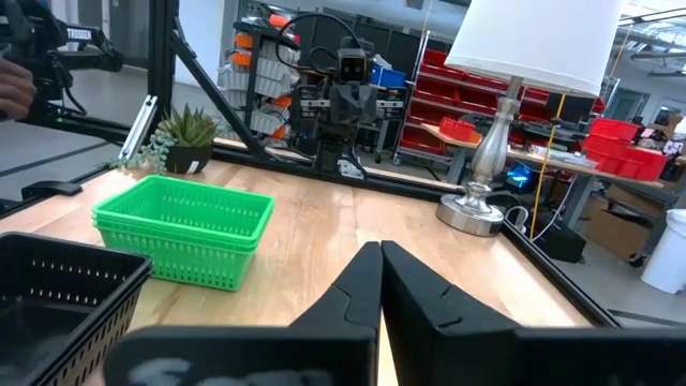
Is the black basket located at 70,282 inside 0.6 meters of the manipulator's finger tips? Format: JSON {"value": true}
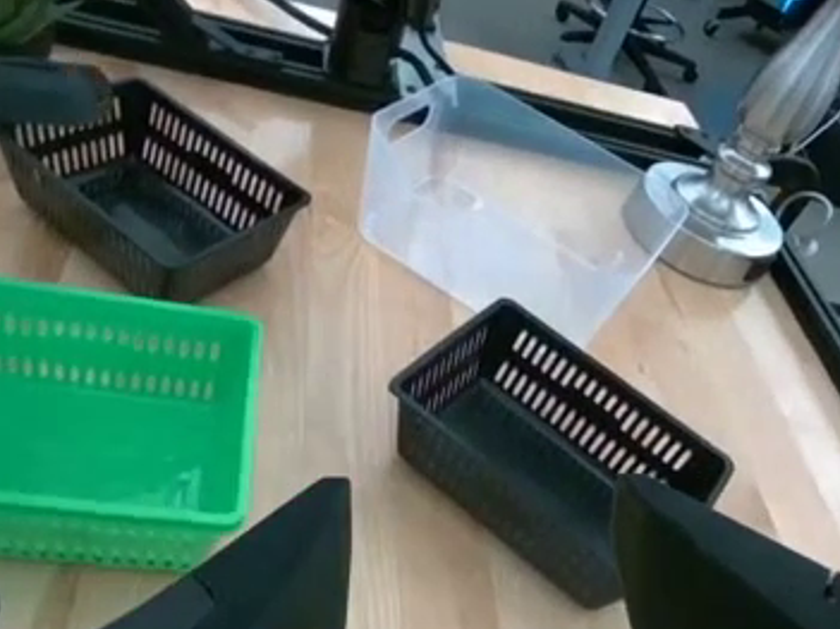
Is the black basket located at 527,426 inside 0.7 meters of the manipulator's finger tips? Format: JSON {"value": true}
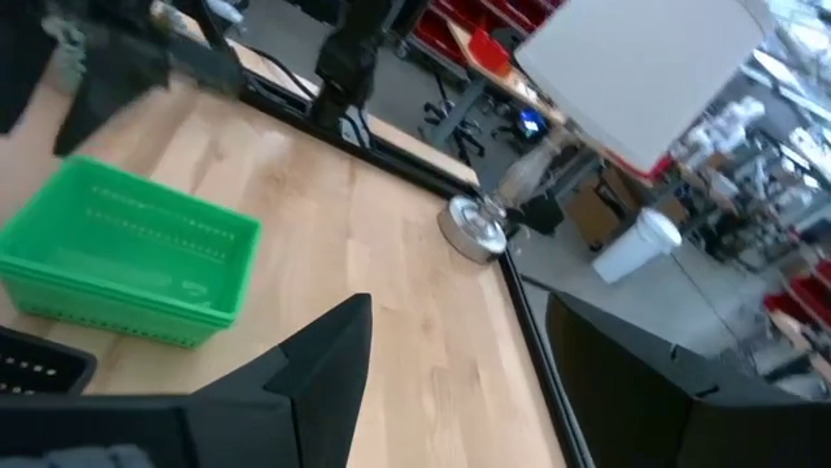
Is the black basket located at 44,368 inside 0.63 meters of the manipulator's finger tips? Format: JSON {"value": true}
